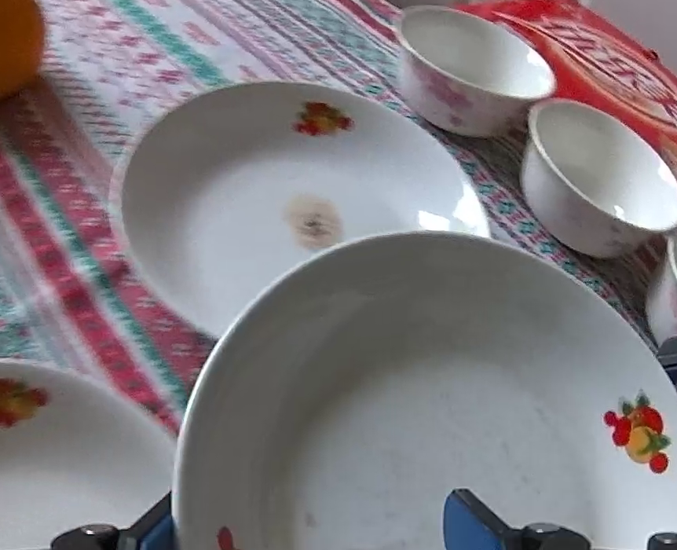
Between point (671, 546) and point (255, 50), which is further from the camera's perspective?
point (255, 50)

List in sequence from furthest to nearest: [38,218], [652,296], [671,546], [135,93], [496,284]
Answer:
1. [135,93]
2. [652,296]
3. [38,218]
4. [496,284]
5. [671,546]

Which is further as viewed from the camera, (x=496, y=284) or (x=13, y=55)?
(x=13, y=55)

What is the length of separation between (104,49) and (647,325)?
0.401 metres

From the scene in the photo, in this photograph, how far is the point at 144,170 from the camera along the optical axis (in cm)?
27.0

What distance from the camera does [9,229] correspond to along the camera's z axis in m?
0.265

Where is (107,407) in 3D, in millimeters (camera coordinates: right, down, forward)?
(-83, 46, 196)

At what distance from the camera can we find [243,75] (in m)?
0.377

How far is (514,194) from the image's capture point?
0.366 meters

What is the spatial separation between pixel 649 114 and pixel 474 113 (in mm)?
301

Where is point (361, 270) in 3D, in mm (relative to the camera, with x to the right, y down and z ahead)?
(7, -1, 175)

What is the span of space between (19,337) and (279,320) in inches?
5.71

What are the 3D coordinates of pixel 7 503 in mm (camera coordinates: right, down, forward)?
(-130, 85, 190)

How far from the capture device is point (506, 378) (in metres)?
0.190

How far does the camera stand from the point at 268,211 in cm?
30.6

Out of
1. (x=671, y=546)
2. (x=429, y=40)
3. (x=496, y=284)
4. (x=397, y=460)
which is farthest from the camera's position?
(x=429, y=40)

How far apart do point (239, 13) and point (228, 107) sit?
16.3cm

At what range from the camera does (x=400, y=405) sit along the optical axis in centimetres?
17.7

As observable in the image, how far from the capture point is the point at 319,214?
31.1cm

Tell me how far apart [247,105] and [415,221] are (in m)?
0.113

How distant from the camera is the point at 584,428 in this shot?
186 millimetres

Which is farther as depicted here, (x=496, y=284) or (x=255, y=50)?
(x=255, y=50)

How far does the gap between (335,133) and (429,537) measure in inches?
9.42
